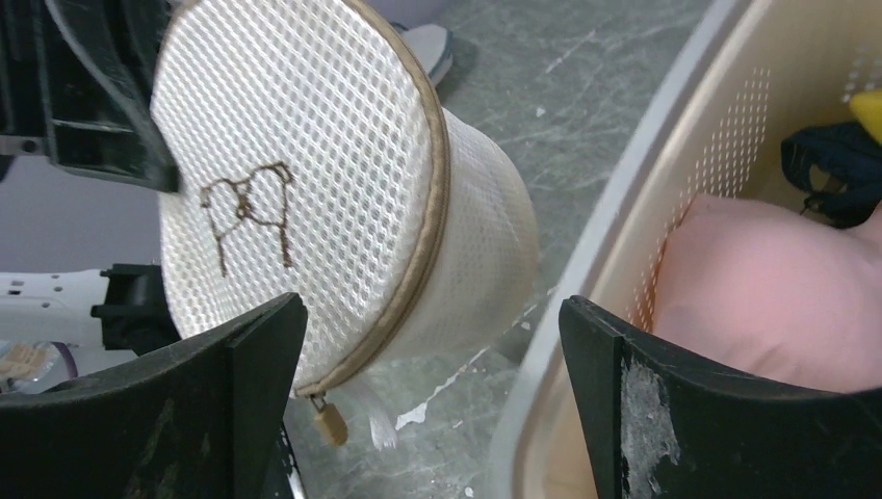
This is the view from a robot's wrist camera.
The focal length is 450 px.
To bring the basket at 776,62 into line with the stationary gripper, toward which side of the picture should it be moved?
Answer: left
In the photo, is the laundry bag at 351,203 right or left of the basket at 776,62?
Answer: left
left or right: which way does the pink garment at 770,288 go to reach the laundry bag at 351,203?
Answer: left
